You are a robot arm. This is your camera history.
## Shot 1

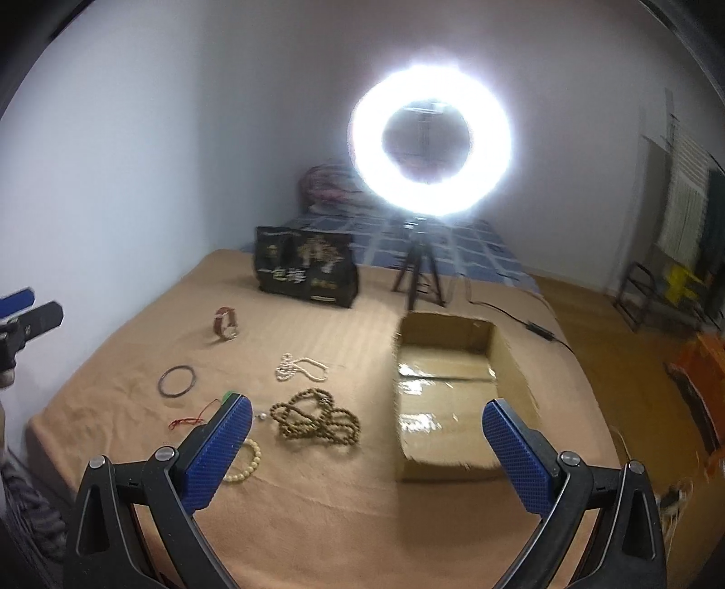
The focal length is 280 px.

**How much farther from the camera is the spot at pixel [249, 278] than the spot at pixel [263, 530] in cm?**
Along the depth axis, the spot at pixel [249, 278] lies beyond the spot at pixel [263, 530] by 45.0 centimeters.

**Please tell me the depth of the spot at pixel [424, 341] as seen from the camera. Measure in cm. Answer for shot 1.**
Measured from the camera, the spot at pixel [424, 341] is 46.5 centimeters away.

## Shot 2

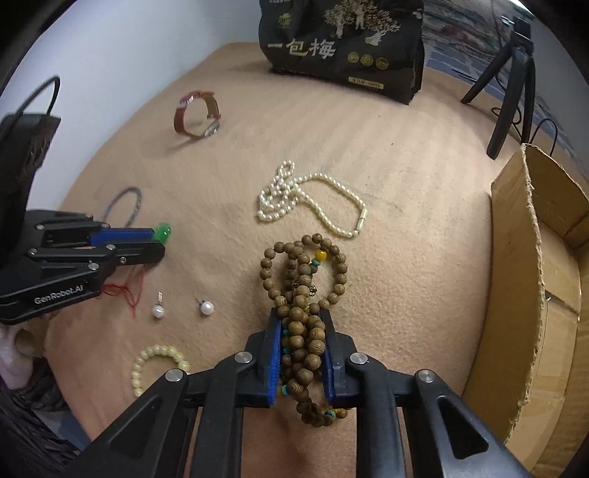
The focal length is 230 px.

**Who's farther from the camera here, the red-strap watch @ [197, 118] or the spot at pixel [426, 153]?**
Of the red-strap watch @ [197, 118] and the spot at pixel [426, 153], the camera is farther from the red-strap watch @ [197, 118].

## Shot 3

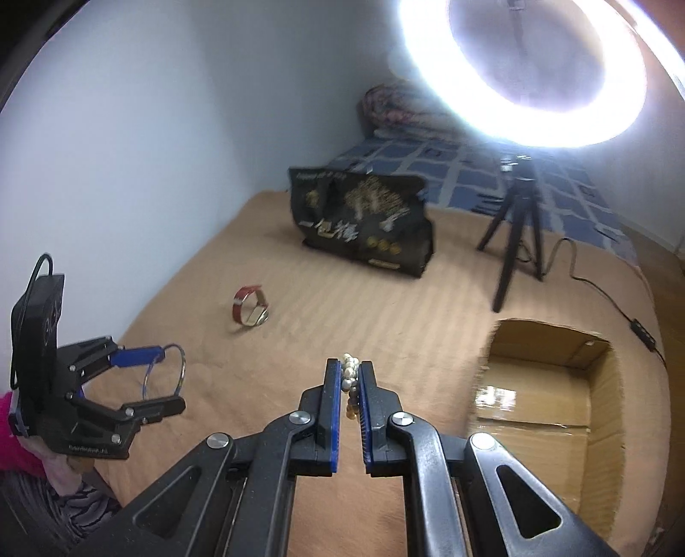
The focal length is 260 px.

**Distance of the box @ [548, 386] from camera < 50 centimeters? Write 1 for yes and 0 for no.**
1

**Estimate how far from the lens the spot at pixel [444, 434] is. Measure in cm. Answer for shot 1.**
From the look of it, the spot at pixel [444, 434] is 32.0 centimeters from the camera.

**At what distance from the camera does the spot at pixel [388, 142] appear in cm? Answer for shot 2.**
The distance from the camera to the spot at pixel [388, 142] is 17.8 centimeters.

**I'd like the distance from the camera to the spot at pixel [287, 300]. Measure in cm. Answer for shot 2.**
Measured from the camera, the spot at pixel [287, 300] is 12.0 centimeters away.

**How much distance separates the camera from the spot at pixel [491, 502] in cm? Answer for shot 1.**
The camera sees the spot at pixel [491, 502] at a depth of 24.1 centimeters.

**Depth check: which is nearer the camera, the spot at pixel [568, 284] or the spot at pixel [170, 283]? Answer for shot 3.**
When the spot at pixel [568, 284] and the spot at pixel [170, 283] are compared by distance to the camera, the closer is the spot at pixel [568, 284].

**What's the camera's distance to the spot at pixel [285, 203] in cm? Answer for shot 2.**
From where the picture was taken, the spot at pixel [285, 203] is about 16.3 centimeters away.

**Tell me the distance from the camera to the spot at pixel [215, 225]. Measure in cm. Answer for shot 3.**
The spot at pixel [215, 225] sits 57.8 centimeters from the camera.

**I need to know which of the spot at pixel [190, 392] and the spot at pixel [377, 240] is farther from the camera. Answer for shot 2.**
Out of the spot at pixel [190, 392] and the spot at pixel [377, 240], the one further from the camera is the spot at pixel [377, 240].

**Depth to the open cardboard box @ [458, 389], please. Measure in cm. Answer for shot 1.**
Looking through the camera, the open cardboard box @ [458, 389] is about 38.6 centimeters away.

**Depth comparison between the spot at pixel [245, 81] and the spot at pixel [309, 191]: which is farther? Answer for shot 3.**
For the spot at pixel [245, 81] versus the spot at pixel [309, 191], the deeper object is the spot at pixel [245, 81].

